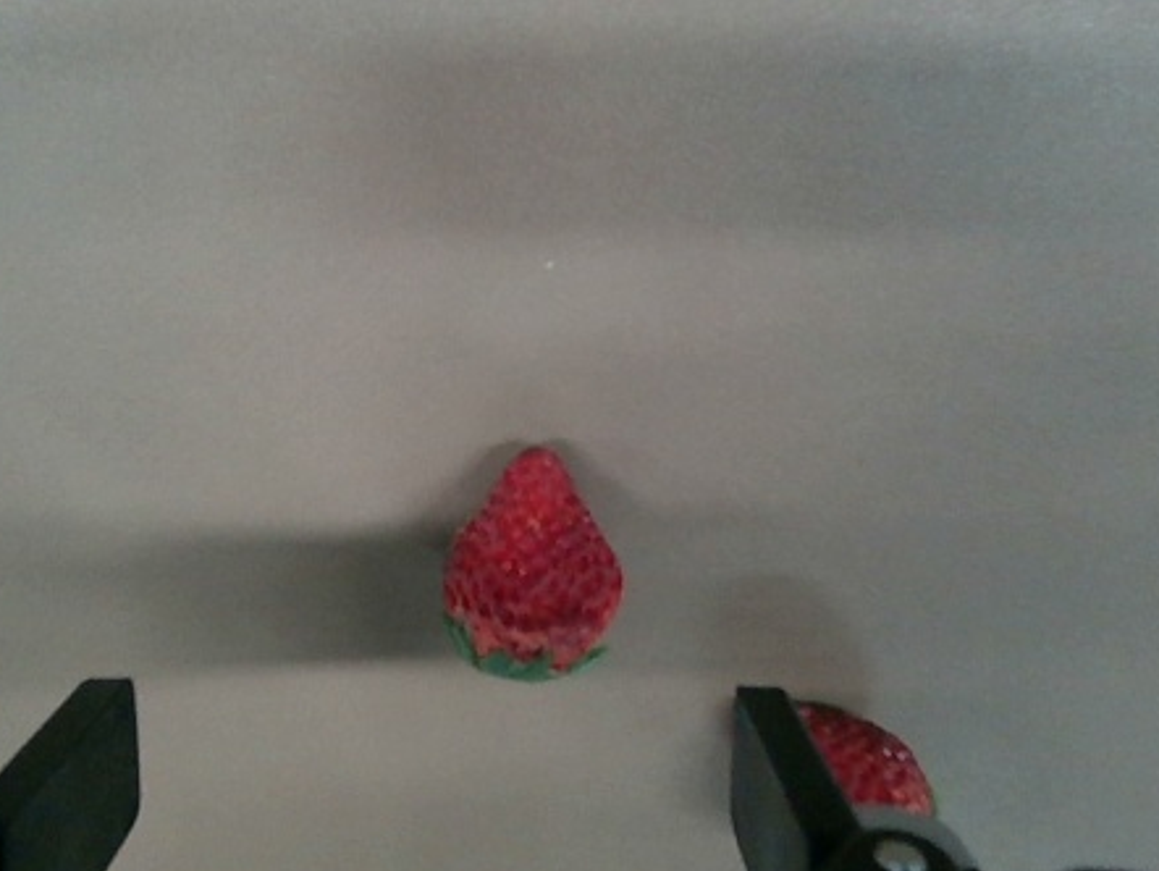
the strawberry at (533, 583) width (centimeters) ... 3.0
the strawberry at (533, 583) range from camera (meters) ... 0.168
